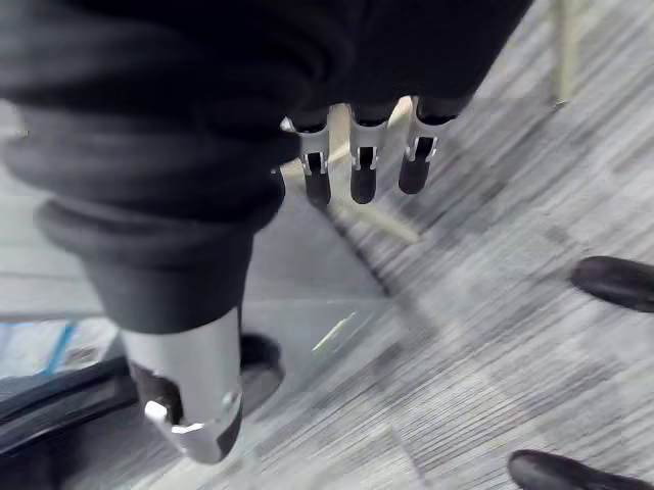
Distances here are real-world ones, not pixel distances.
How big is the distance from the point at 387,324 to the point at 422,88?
2.303 ft

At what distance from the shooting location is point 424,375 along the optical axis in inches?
27.30

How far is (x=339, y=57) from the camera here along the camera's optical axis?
0.064 metres

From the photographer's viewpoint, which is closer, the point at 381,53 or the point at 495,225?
the point at 381,53

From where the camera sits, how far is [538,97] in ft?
1.983

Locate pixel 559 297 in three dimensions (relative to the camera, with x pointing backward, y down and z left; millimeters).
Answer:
(-583, 67, -446)

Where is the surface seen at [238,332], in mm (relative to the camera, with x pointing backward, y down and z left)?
(-92, 21, 21)

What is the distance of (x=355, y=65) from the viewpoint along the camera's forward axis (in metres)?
0.070

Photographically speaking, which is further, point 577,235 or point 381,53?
point 577,235

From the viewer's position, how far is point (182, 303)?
72 millimetres

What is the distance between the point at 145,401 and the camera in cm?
8.8

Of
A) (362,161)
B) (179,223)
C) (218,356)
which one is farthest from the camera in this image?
(362,161)

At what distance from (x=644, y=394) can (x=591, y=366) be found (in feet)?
0.257

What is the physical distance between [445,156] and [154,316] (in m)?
0.732

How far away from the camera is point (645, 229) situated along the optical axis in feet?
1.734

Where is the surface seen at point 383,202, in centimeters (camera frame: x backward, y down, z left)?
(-75.5, -13.6, -16.9)

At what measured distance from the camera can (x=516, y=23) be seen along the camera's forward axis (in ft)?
0.255

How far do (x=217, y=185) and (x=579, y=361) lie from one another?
2.361ft

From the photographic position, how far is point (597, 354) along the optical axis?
21.59 inches

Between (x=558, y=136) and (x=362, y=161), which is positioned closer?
(x=362, y=161)

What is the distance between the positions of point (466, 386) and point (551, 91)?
583 mm

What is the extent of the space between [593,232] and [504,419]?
374 millimetres

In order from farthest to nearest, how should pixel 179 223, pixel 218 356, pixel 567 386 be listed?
pixel 567 386
pixel 218 356
pixel 179 223
